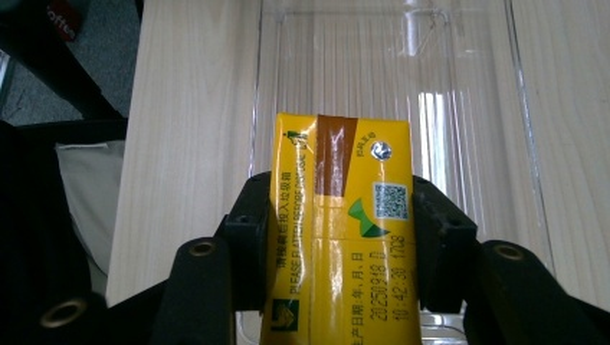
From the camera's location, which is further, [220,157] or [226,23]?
[226,23]

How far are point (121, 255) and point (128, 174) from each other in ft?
0.207

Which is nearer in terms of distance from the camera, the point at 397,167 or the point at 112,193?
the point at 397,167

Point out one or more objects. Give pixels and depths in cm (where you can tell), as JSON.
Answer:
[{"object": "clear plastic tray", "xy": [528, 144]}, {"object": "yellow juice carton", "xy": [343, 230], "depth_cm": 7.5}]

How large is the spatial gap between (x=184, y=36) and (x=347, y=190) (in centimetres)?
26.7

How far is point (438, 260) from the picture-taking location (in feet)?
0.224

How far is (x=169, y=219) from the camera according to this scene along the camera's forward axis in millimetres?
242

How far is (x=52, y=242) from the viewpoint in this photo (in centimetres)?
30.7

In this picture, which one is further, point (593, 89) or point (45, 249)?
point (45, 249)

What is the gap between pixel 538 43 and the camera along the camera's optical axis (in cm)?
27.2

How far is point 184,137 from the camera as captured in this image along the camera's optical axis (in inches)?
10.14

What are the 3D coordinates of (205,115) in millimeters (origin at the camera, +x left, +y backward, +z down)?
(83, -262, -47)

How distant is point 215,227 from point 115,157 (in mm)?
190

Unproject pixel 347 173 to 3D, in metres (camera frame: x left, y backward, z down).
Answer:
(-0.011, -0.078, 0.000)

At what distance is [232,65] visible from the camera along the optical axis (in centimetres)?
27.2

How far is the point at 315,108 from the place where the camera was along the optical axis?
0.857ft

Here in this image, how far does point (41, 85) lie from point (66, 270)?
96.3 cm

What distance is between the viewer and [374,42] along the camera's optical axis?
275 millimetres
